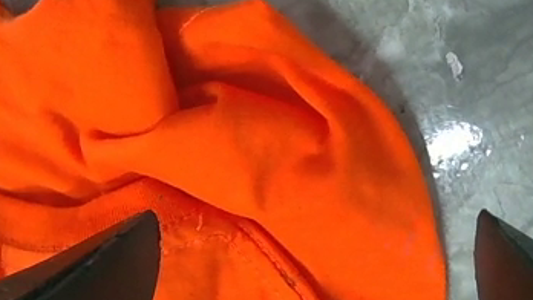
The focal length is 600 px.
Aligning the TCP with the orange cloth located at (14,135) requires a shift to the left.
The forward distance from the fingertips along the tool axis to the orange cloth is 6.2 centimeters.
